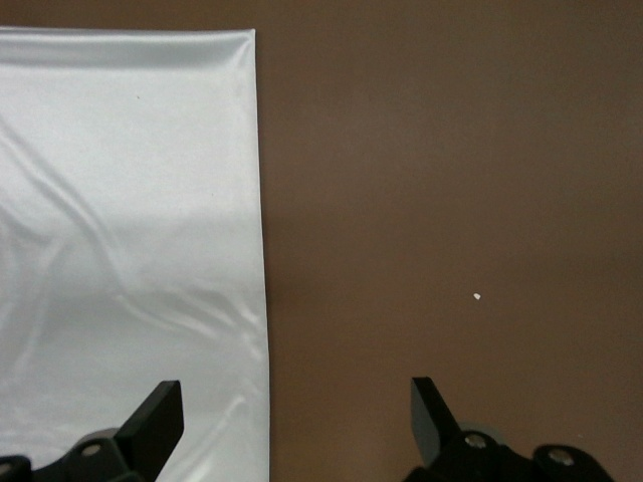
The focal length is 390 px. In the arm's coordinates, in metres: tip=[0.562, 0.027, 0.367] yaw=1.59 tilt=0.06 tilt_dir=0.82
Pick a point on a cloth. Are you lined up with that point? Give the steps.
Cloth: pixel (133, 290)
Spot straight below the gripper: (301, 244)
Gap right in the picture: about -0.230 m
Gap up in the picture: about -0.058 m
Picture right, in the arm's axes = (cos(yaw), sin(yaw)) = (cos(1.59), sin(1.59)) = (-0.019, 1.000)
Picture up, in the arm's axes = (-sin(yaw), cos(yaw)) = (-1.000, -0.019)
Move = gap right * picture right + gap up * picture up = -0.230 * (-0.019, 1.000) + (-0.058) * (-1.000, -0.019) = (0.062, -0.229) m
Goal = tip + move = (0.562, 0.027) + (0.062, -0.229) = (0.624, -0.202) m
Distance to move = sqrt(0.062^2 + (-0.229)^2) = 0.237 m
Lined up (within 0.02 m)? 0.237 >= 0.02, so no
